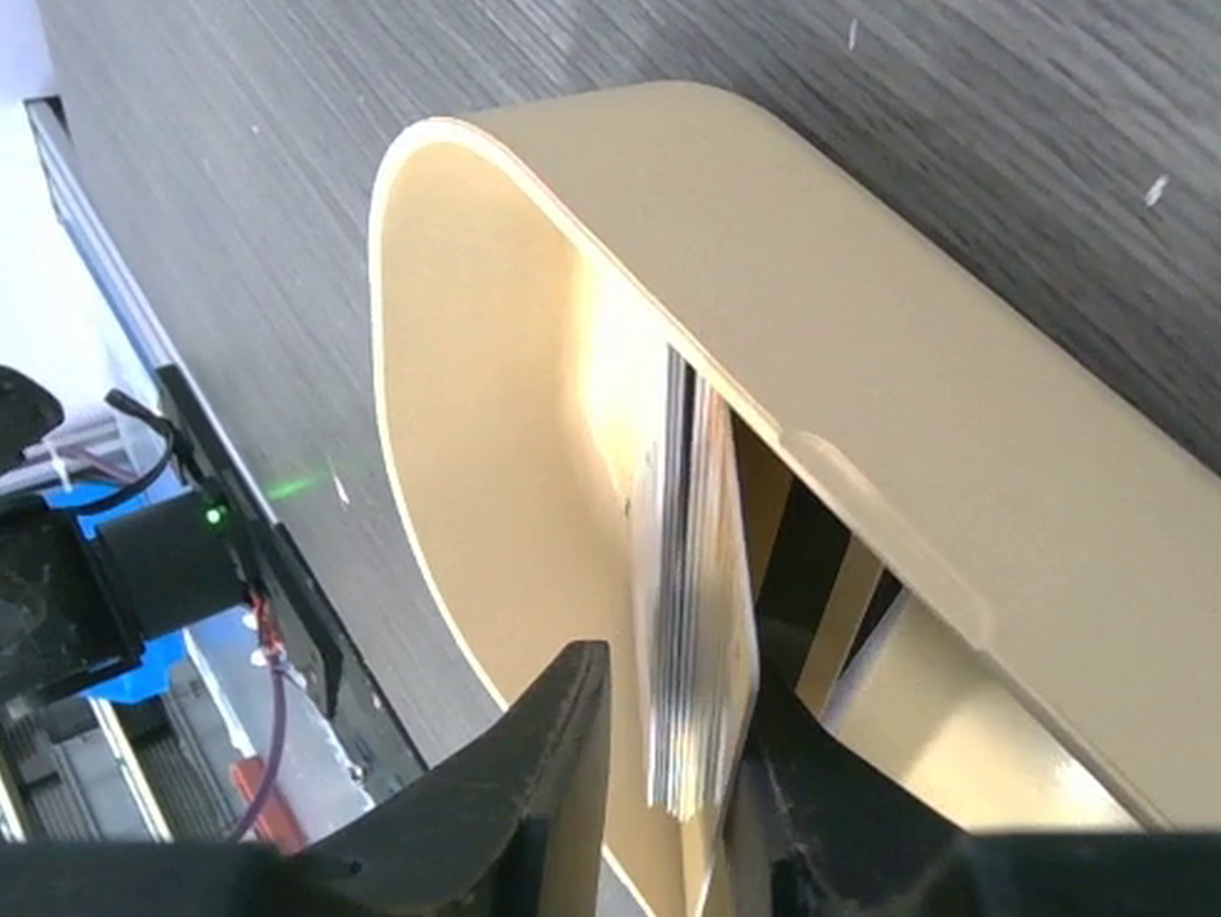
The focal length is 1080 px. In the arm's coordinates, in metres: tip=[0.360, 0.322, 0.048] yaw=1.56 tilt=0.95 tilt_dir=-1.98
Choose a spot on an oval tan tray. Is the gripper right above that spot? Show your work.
Oval tan tray: pixel (601, 223)
Going straight down, the gripper lands at: (841, 575)
Gap right in the picture: about 0.004 m
Gap up in the picture: about 0.064 m
Picture right, in the arm's axes = (cos(yaw), sin(yaw)) = (cos(1.56), sin(1.56)) = (0.011, 1.000)
Picture up, in the arm's axes = (-sin(yaw), cos(yaw)) = (-1.000, 0.011)
Move = gap right * picture right + gap up * picture up = 0.004 * (0.011, 1.000) + 0.064 * (-1.000, 0.011) = (-0.064, 0.005) m
Goal = tip + move = (0.360, 0.322) + (-0.064, 0.005) = (0.296, 0.327) m
Length of the move = sqrt((-0.064)^2 + 0.005^2) = 0.064 m
Lined up (within 0.02 m)? 0.064 >= 0.02, so no
